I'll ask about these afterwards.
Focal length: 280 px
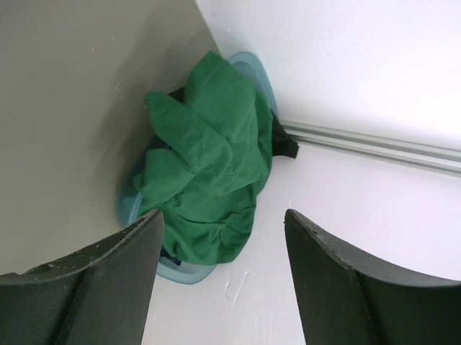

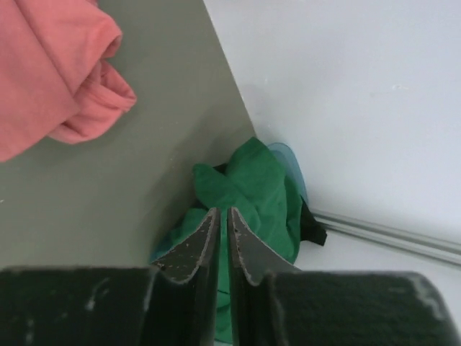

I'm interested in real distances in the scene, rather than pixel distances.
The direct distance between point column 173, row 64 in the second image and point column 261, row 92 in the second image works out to 16.1 cm.
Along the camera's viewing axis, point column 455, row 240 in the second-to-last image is 41.3 cm out.
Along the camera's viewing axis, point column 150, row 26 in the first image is 36.4 cm out.
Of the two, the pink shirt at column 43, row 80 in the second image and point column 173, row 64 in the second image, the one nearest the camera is the pink shirt at column 43, row 80 in the second image.
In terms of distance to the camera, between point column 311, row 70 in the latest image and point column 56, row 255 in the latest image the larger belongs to point column 311, row 70 in the latest image.
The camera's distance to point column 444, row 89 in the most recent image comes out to 32.5 cm.
